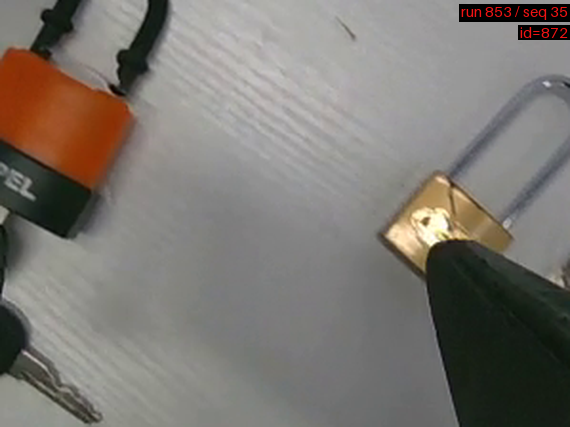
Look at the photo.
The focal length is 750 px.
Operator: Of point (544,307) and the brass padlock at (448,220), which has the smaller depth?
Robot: Point (544,307).
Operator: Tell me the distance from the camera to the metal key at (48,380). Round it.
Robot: 23 centimetres.
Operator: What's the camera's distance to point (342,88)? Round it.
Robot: 23 centimetres.
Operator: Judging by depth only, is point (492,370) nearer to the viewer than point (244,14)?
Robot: Yes.
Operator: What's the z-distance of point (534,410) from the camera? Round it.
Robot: 11 centimetres.
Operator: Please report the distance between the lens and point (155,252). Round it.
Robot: 23 centimetres.
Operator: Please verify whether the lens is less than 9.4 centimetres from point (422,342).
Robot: No.
